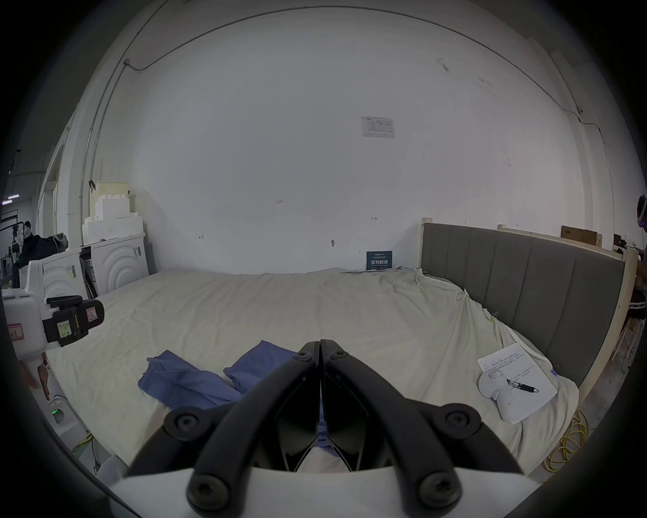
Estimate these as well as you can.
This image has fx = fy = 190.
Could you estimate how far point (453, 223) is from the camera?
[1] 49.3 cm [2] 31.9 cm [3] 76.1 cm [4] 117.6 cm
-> 4
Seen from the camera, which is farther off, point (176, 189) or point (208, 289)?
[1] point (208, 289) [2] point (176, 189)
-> 2
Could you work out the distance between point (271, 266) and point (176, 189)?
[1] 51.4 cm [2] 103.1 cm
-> 2
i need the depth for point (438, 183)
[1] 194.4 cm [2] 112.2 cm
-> 2
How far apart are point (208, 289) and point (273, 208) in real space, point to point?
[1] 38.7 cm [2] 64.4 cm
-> 2
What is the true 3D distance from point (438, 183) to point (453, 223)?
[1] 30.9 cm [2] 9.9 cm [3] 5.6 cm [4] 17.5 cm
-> 1
